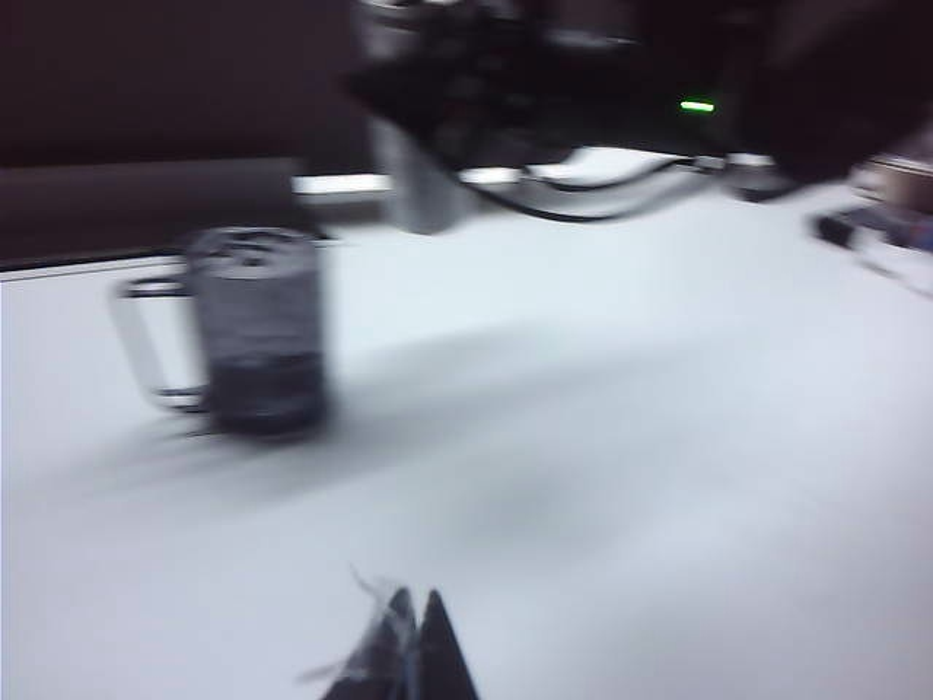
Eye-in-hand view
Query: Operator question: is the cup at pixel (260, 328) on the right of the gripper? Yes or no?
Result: no
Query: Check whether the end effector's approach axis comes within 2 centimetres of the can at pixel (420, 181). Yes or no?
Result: no
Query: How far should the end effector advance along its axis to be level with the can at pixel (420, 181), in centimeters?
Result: 33.9 centimetres
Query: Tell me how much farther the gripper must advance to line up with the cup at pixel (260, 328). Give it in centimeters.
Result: 23.5 centimetres
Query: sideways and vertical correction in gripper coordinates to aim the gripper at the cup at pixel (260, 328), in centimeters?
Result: left 10.4 centimetres and down 7.4 centimetres
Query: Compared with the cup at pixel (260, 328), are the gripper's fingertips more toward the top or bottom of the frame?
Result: bottom
